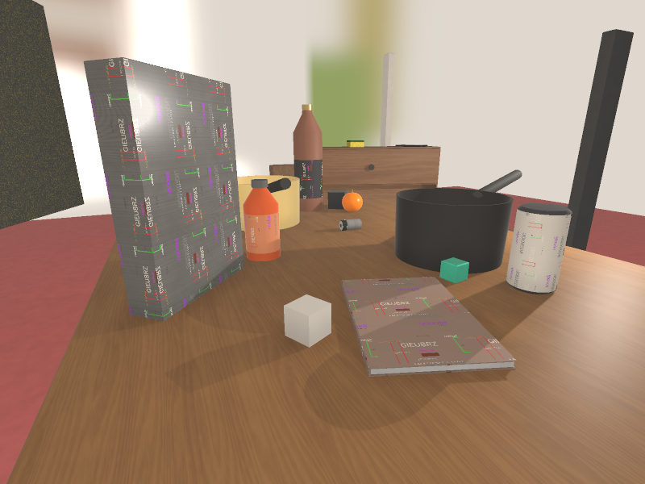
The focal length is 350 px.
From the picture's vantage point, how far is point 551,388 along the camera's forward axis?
314mm

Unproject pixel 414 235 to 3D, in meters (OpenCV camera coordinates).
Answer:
(0.159, -0.010, 0.598)

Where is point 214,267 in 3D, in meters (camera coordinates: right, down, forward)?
(-0.164, 0.038, 0.526)

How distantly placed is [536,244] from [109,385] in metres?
0.534

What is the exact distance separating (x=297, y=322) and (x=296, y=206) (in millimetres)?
545

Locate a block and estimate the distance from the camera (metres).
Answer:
(307,319), 0.370 metres

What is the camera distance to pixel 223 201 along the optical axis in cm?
53.6

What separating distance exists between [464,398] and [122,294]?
1.538 feet

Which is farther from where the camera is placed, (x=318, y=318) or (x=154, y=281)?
(x=154, y=281)

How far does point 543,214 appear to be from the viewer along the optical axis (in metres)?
0.467

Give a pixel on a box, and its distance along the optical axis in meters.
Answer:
(168, 181), 0.421 meters

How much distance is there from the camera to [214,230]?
20.40 inches

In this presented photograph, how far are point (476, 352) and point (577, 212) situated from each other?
90.88 inches

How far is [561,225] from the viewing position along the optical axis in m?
0.467

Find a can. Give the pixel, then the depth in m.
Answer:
[538, 248], 0.480 m

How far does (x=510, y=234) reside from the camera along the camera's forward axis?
0.807 metres

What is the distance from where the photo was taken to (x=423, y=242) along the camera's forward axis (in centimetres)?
58.7

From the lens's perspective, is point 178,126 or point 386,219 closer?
point 178,126

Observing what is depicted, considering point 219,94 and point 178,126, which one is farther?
point 219,94

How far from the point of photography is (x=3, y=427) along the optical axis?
44.79 inches

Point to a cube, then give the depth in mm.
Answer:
[335, 198], 1096 mm
